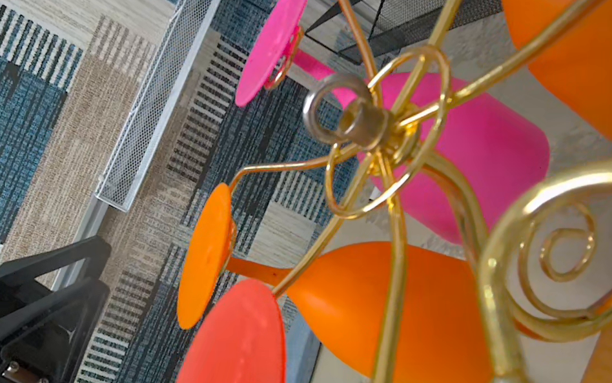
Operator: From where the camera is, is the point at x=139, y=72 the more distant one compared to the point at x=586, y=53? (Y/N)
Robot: Y.
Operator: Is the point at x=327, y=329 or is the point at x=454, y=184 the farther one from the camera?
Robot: The point at x=327, y=329.
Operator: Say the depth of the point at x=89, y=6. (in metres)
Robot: 0.686 metres.
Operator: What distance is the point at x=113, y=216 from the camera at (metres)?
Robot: 0.708 metres.
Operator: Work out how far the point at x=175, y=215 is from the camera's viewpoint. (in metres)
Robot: 0.756 metres.
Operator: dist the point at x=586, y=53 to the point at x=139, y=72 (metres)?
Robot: 0.669 metres.
